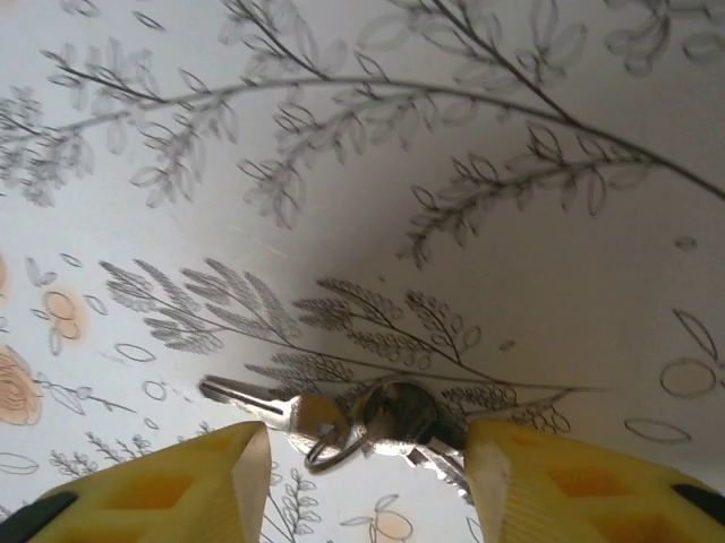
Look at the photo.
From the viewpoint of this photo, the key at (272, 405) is 10 cm away.
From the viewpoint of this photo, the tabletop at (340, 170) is 8 cm away.
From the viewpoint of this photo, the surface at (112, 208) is 10 cm away.
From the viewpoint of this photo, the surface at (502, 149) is 7 cm away.
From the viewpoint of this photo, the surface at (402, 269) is 9 cm away.
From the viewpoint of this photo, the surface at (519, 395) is 9 cm away.
